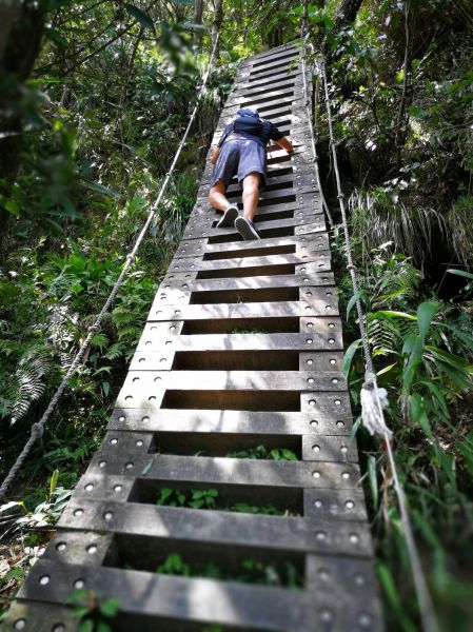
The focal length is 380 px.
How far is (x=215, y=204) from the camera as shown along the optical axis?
3.50 m

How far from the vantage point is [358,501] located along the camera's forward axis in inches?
51.0

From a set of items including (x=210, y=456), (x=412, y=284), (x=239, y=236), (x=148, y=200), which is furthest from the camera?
(x=148, y=200)

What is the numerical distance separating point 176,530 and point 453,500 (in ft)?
3.03

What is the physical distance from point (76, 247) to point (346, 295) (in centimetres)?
264

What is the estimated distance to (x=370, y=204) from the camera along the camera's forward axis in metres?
3.27

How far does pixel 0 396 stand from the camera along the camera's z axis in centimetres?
227

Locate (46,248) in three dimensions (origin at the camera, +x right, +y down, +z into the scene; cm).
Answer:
(-219, -78, 439)

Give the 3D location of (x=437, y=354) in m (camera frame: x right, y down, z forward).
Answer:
(1.01, 0.19, 1.92)

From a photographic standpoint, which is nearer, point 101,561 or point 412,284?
point 101,561

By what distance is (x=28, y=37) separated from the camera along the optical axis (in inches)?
42.1

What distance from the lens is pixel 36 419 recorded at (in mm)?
2432

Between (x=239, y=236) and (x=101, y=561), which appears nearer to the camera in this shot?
(x=101, y=561)

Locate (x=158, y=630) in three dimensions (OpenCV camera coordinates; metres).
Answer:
(-0.22, 0.87, 1.06)

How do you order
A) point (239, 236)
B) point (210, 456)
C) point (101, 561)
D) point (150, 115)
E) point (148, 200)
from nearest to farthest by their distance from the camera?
point (101, 561)
point (210, 456)
point (239, 236)
point (148, 200)
point (150, 115)

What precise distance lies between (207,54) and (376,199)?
547 cm

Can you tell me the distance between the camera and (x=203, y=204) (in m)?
3.76

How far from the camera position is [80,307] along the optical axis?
10.0ft

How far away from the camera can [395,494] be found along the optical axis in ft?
4.35

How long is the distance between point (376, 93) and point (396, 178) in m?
0.95

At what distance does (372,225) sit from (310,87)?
2893 mm

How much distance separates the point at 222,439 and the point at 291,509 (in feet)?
1.30
